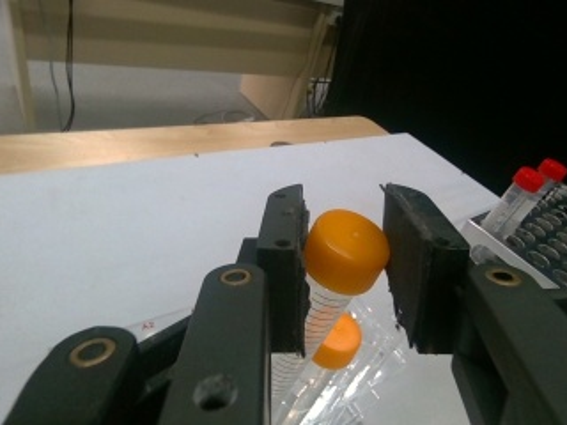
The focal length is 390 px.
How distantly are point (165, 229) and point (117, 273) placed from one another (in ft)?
0.201

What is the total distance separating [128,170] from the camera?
39.4 centimetres

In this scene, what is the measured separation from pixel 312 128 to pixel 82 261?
43.5 cm

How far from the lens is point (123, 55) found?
4.737 feet

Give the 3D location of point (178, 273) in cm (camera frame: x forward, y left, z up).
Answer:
(30.6, 8.2, -4.8)

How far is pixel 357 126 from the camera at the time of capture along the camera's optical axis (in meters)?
0.692

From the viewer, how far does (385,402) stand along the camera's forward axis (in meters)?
0.260

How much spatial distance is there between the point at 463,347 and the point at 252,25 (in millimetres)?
1748

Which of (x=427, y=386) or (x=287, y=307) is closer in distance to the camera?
(x=287, y=307)

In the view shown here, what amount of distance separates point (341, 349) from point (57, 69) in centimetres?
158.0

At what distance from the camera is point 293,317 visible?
3.25 inches

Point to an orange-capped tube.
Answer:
(346, 250)

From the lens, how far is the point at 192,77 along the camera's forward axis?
7.909 feet

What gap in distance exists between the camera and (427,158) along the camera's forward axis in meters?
0.610

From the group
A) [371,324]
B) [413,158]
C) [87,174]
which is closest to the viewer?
[371,324]

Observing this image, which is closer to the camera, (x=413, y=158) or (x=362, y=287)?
(x=362, y=287)

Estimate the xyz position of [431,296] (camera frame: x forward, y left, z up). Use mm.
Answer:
(79, -31, -18)

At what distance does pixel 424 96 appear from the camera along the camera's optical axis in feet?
3.980
